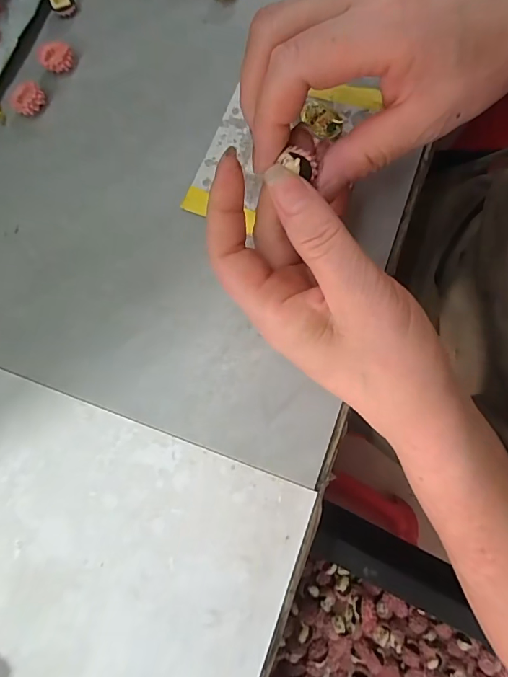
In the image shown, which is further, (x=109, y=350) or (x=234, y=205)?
(x=109, y=350)

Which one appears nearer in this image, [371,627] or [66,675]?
[66,675]

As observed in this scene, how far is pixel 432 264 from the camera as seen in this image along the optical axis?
0.35 meters

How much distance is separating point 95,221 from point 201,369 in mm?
109

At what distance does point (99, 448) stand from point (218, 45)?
0.833ft

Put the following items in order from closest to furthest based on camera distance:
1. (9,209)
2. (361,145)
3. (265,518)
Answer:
(361,145) → (265,518) → (9,209)

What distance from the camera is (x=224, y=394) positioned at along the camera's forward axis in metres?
0.24

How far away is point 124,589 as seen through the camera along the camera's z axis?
0.807ft

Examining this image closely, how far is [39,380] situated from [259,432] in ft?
0.42

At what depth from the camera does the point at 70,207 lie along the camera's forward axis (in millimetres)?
256

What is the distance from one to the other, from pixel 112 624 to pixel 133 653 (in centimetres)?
1.7

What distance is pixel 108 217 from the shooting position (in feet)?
0.82

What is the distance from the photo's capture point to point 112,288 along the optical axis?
0.25 meters

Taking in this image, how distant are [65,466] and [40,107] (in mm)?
214

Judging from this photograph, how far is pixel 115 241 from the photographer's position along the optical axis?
0.25 metres

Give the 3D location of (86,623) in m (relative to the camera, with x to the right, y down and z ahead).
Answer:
(-0.082, 0.139, 0.247)

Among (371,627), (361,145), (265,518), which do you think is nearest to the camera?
(361,145)

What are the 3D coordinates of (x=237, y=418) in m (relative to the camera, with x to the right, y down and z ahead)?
(-0.008, 0.041, 0.240)

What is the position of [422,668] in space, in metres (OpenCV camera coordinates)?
(0.183, 0.344, 0.490)

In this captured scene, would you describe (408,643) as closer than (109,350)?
No

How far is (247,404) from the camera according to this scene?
0.24 m

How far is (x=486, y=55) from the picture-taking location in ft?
0.47
